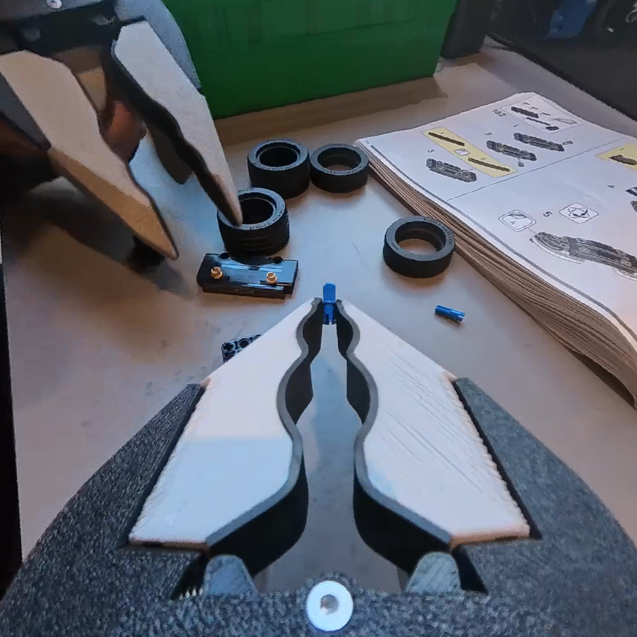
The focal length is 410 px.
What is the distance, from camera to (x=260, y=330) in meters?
0.224

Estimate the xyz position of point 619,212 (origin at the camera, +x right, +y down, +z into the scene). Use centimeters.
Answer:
(17.8, -6.1, 23.7)

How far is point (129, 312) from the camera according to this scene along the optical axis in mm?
235

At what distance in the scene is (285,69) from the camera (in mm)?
357

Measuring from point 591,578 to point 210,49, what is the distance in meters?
0.380

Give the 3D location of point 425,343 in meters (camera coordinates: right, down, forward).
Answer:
(0.058, 0.014, 0.215)

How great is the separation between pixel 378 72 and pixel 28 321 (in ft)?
1.159

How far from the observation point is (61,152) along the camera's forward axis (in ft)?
0.590

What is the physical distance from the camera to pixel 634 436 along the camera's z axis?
17.8 cm

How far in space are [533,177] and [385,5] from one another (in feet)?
0.634

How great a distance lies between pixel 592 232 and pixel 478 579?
0.233 meters

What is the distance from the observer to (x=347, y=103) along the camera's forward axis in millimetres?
385

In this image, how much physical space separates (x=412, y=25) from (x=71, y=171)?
325 millimetres

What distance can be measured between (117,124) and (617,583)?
27.8 centimetres

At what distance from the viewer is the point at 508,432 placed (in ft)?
0.263

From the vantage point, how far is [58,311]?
0.775 ft

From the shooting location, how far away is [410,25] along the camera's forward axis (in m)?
0.368

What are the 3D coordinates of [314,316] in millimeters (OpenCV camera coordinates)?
(-1, 0, 128)
